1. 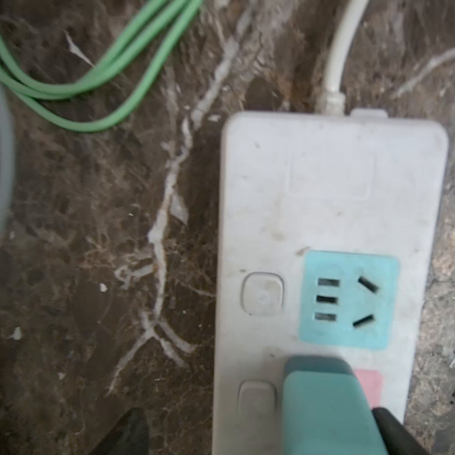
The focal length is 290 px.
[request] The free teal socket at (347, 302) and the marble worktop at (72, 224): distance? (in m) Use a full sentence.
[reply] The direct distance between the free teal socket at (347, 302) and the marble worktop at (72, 224) works out to 0.133 metres.
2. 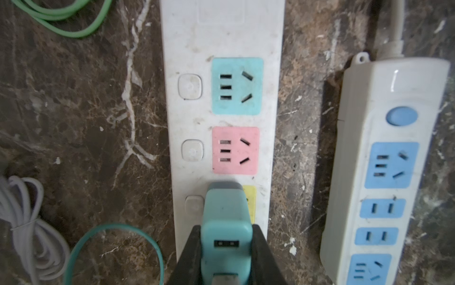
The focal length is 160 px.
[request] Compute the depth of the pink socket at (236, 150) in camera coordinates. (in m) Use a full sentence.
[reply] The camera sees the pink socket at (236, 150) at a depth of 0.116 metres.
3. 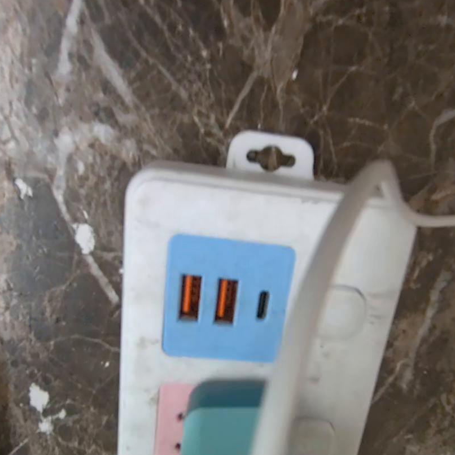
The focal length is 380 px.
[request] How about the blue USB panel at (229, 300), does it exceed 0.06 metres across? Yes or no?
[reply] No
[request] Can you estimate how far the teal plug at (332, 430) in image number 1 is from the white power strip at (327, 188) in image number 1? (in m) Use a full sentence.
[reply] The white power strip at (327, 188) in image number 1 and the teal plug at (332, 430) in image number 1 are 0.070 metres apart.
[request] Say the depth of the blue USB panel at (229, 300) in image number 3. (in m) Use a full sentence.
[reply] The depth of the blue USB panel at (229, 300) in image number 3 is 0.107 metres.
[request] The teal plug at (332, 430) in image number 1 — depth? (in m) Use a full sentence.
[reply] In camera coordinates, the teal plug at (332, 430) in image number 1 has a depth of 0.078 metres.
